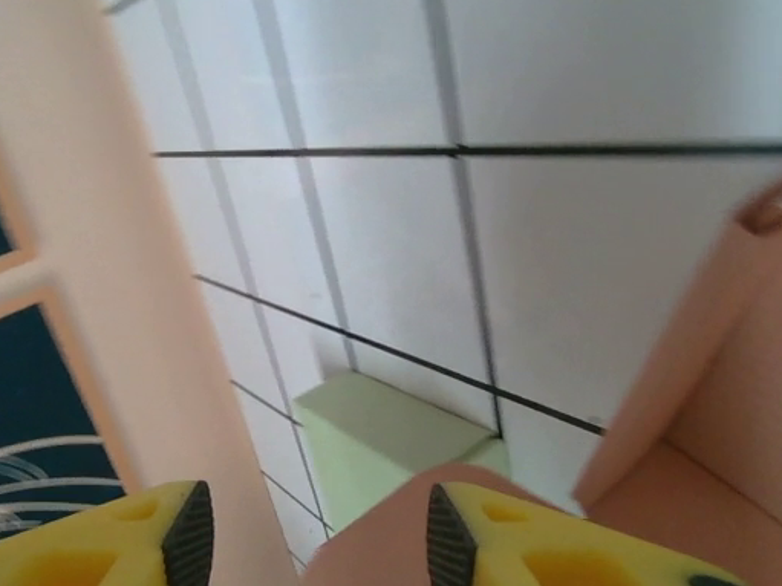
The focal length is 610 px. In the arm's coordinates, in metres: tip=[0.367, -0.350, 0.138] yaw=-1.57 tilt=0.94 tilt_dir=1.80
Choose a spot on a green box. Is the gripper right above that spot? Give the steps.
Green box: pixel (398, 433)
Where the gripper would land: (716, 245)
Gap right in the picture ≈ -0.077 m
Gap up in the picture ≈ -0.132 m
Picture right, in the arm's axes = (cos(yaw), sin(yaw)) = (cos(-1.57), sin(-1.57)) = (0.001, -1.000)
Picture up, in the arm's axes = (-sin(yaw), cos(yaw)) = (1.000, 0.001)
Move = gap right · picture right + gap up · picture up = -0.077 · (0.001, -1.000) + (-0.132) · (1.000, 0.001) = (-0.132, 0.077) m
New position = tip + move = (0.367, -0.350) + (-0.132, 0.077) = (0.235, -0.273) m
Length of the move = √((-0.132)² + 0.077²) = 0.153 m
Lined up (within 0.02 m)? 0.153 ≥ 0.02, so no
